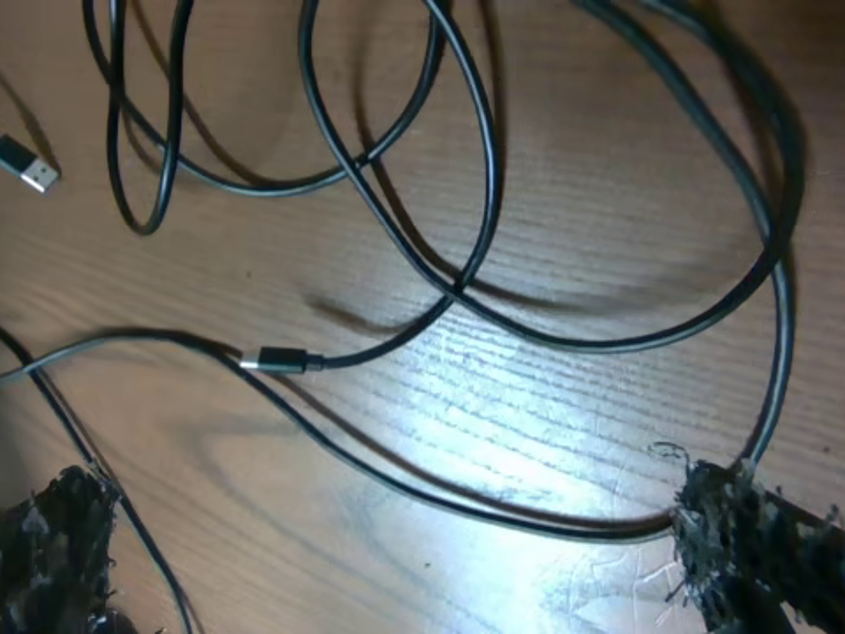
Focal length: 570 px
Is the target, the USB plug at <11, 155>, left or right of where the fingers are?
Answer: left
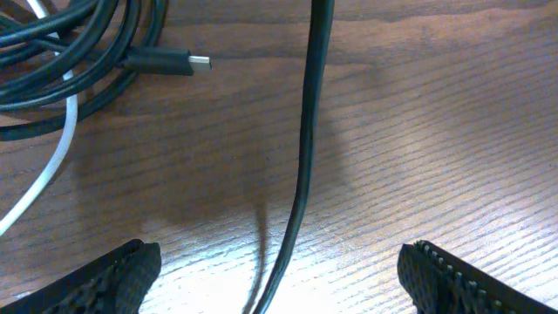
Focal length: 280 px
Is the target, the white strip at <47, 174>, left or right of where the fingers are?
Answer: left
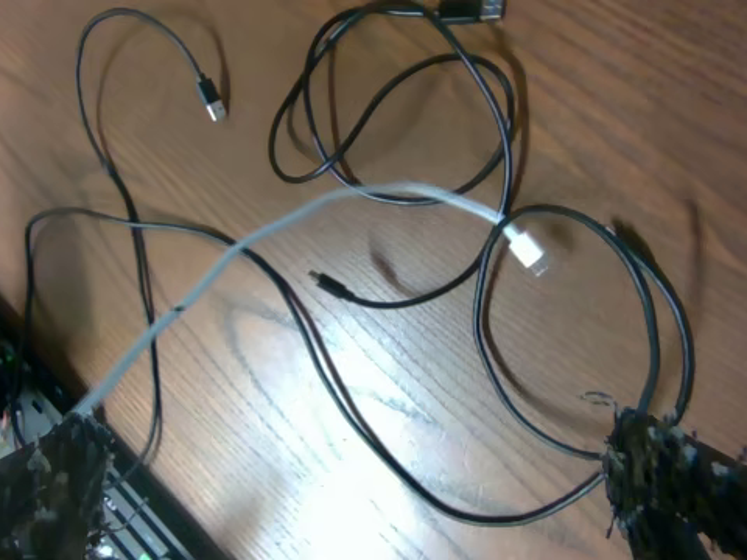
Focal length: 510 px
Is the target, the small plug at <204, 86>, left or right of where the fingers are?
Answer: left
